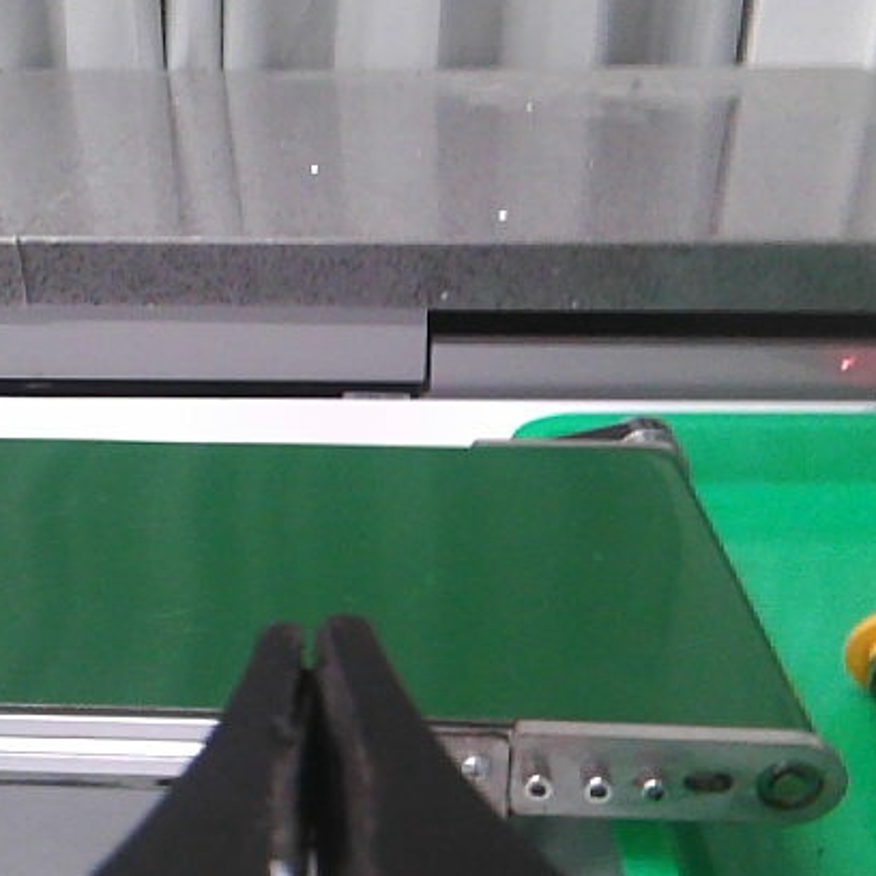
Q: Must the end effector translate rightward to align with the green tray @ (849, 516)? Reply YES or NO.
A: YES
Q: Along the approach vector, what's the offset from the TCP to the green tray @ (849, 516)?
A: The forward distance from the fingertips along the gripper's pointing direction to the green tray @ (849, 516) is 0.342 m.
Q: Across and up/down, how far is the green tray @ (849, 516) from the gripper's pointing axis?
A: In the gripper's own frame, pointing the fingers straight at the green tray @ (849, 516) calls for a shift of 0.239 m right and 0.142 m down.
